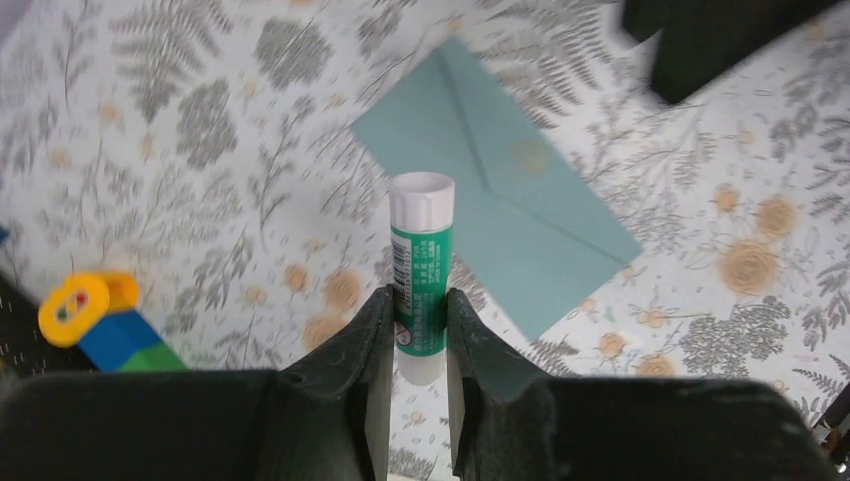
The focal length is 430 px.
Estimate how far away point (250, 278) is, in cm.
34.7
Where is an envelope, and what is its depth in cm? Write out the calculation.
Location: (544, 245)
Edge pixels: (403, 78), (587, 296)
Size in the image = √((587 − 403)² + (296 − 78)²) = 285 px
Actual size ≈ 22.0 cm
Depth = focal length × actual size ÷ size in the image = 430 × 22.0 ÷ 285 = 33.2 cm
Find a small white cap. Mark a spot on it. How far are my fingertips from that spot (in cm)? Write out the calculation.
Where the fingertips would meet: pixel (420, 299), depth ≈ 14.9 cm
Small white cap: pixel (420, 189), depth ≈ 12.1 cm
Forward = object depth − fingertip depth = 12.1 − 14.9 = -2.8 cm
Right of the fingertips ≈ 0.0 cm
Down from the fingertips ≈ -3.4 cm
Total distance = √(forward² + right² + down²) = √((-2.8)² + 0.0² + (-3.4)²) = 4.4 cm
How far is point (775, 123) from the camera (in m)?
0.318
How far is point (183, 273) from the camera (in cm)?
35.0
